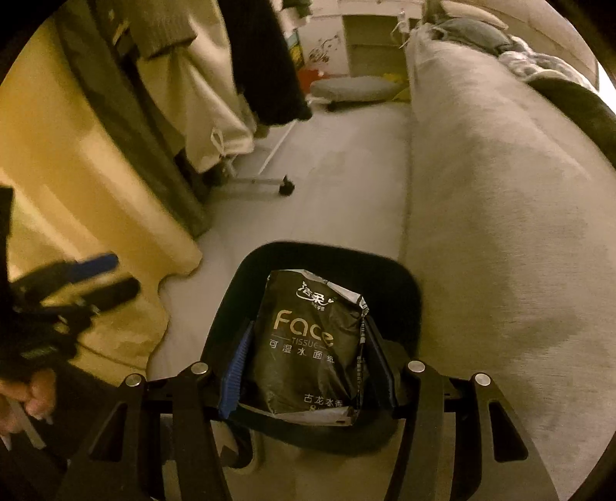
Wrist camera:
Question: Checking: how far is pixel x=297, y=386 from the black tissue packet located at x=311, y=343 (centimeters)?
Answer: 1.9 cm.

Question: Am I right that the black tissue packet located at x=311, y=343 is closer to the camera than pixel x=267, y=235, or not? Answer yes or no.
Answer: Yes.

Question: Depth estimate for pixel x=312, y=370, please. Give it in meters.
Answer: 0.085 m.

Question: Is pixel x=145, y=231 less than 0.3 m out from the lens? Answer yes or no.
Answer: No.

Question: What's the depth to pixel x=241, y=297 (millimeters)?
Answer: 277 mm.

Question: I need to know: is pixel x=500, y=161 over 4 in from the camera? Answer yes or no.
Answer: Yes.

